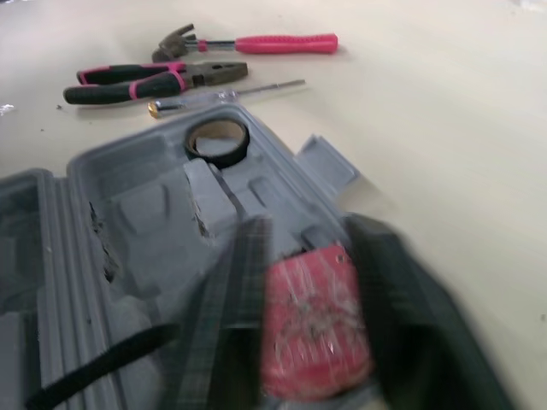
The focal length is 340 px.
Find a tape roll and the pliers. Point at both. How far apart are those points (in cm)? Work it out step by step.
Tape roll: pixel (228, 128), depth ≈ 23.4 cm
Pliers: pixel (108, 84), depth ≈ 28.1 cm
Offset across the image ≈ 11.8 cm
Depth offset = 28.1 - 23.4 = 4.7 cm
Distance = sqrt(offset across the image^2 + depth offset^2) = sqrt(11.8^2 + 4.7^2) = 12.7 cm
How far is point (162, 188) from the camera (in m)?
0.205
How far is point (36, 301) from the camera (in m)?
0.152
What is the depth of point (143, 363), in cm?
12.8
